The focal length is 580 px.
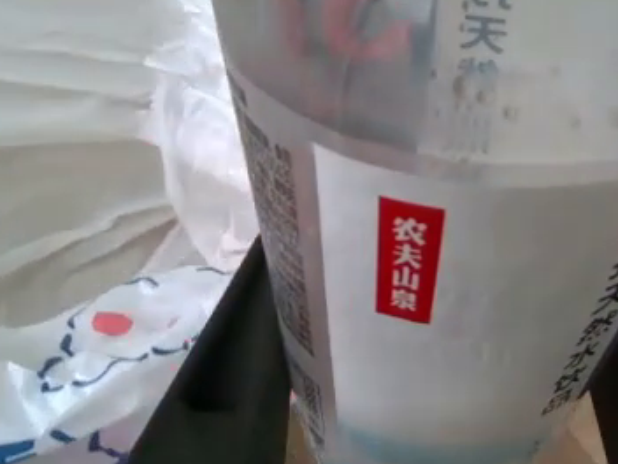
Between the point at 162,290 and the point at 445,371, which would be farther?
the point at 162,290

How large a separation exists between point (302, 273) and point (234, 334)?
25mm

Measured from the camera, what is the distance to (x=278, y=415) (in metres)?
0.091

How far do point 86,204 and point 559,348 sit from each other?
0.806ft

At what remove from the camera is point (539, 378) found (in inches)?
2.92

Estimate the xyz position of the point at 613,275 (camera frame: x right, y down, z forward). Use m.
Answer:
(0.035, 0.005, 0.061)

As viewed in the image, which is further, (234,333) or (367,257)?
(234,333)

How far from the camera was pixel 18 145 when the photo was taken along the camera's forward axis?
0.250m

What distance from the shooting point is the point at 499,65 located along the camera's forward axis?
0.050 meters

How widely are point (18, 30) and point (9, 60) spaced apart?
0.012 metres

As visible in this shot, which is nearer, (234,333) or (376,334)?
(376,334)

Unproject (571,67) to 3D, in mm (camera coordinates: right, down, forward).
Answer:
(24, -15, 50)

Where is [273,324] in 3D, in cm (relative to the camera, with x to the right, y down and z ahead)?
(-0.6, 1.5, 9.5)

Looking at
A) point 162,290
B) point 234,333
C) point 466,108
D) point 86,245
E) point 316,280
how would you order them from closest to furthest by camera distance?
1. point 466,108
2. point 316,280
3. point 234,333
4. point 162,290
5. point 86,245

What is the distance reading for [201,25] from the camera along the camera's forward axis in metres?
0.261

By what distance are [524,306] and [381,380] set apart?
2.4cm

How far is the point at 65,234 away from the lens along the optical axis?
0.268 metres

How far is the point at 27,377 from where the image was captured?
0.144m

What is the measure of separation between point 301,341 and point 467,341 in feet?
0.088

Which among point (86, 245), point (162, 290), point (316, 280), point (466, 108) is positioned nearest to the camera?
point (466, 108)

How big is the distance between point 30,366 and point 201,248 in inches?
5.84

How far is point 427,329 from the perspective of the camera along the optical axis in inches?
2.65

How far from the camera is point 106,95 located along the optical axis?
0.262 meters
